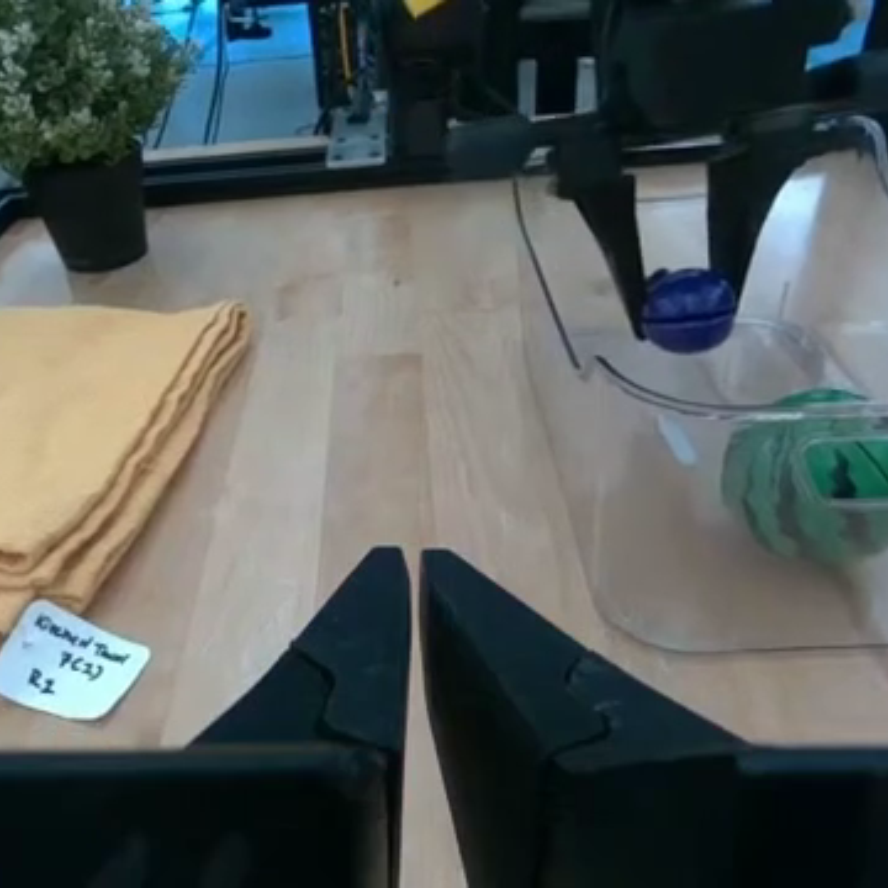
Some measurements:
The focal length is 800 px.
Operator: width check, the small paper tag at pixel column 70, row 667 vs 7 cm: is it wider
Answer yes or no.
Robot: no
